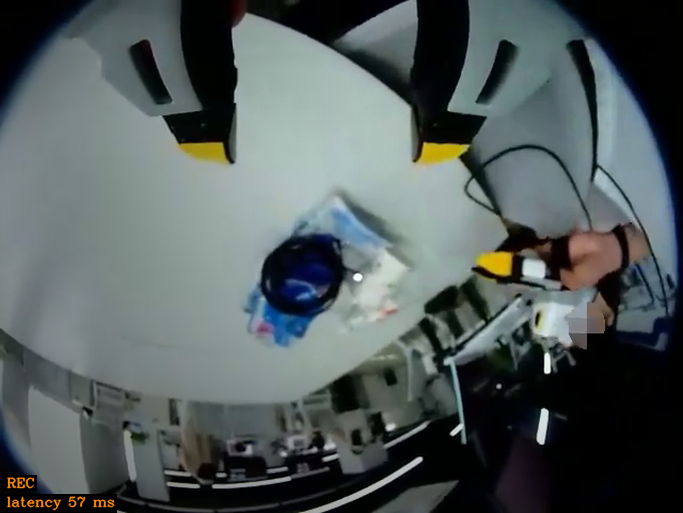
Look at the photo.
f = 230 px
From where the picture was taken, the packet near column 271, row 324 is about 12.7 inches away.
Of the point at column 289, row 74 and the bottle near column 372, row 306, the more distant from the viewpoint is the bottle near column 372, row 306.
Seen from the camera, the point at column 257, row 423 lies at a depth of 86.0 inches.
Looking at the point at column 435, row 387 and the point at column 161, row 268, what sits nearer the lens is the point at column 161, row 268.
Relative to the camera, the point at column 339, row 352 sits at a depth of 23.6 inches.
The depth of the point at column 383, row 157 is 8.7 inches.
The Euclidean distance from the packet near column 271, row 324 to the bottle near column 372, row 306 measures 6.0 inches.
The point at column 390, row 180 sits 9.7 inches from the camera.
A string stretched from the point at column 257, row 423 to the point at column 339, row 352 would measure 100.1 inches.
